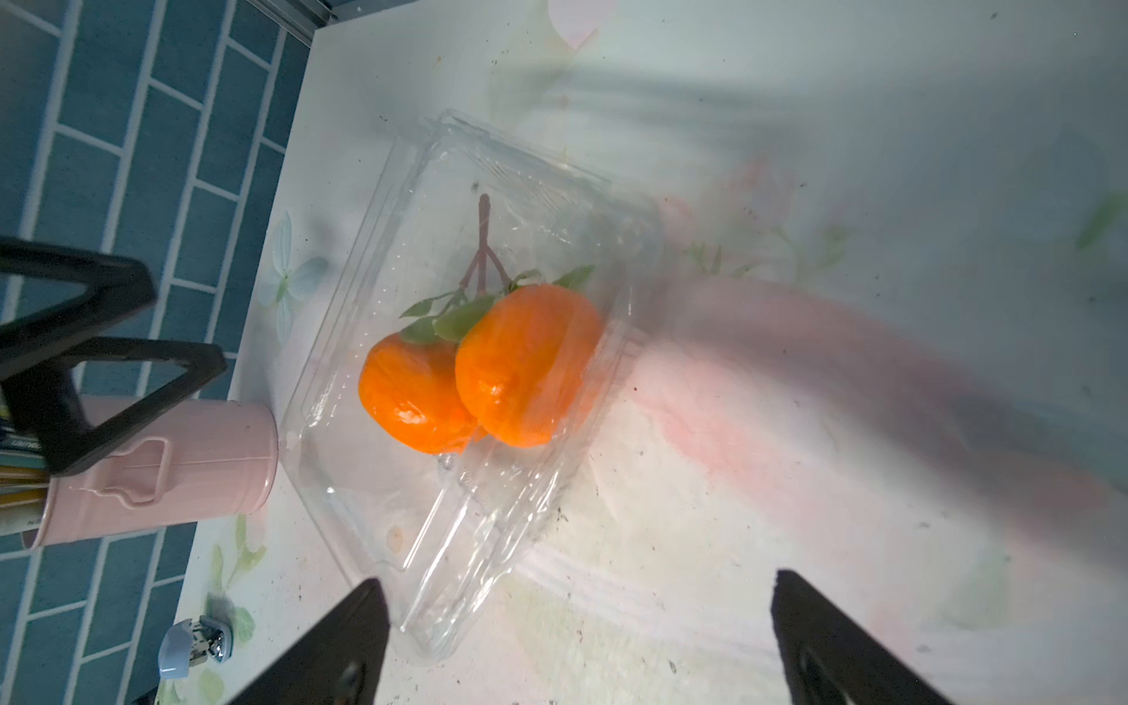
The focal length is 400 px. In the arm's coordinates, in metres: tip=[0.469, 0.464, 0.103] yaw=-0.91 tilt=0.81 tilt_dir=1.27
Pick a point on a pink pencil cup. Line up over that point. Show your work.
Pink pencil cup: at (165, 470)
Going straight down, the gripper lands at: (675, 527)
Gap right in the image ≈ -0.338 m
Gap up in the image ≈ 0.011 m
Image right, in the arm's axes = (cos(yaw), sin(yaw)) = (cos(-0.91), sin(-0.91)) = (0.614, -0.790)
Image up, in the arm's axes = (-sin(yaw), cos(yaw)) = (0.790, 0.614)
Move = gap right * image right + gap up * image up = -0.338 * (0.614, -0.790) + 0.011 * (0.790, 0.614) = (-0.199, 0.274) m
New position = tip + move = (0.469, 0.464) + (-0.199, 0.274) = (0.270, 0.738) m
Length of the move = sqrt((-0.199)^2 + 0.274^2) = 0.339 m
Already lined up (within 0.02 m)? 0.339 >= 0.02, so no
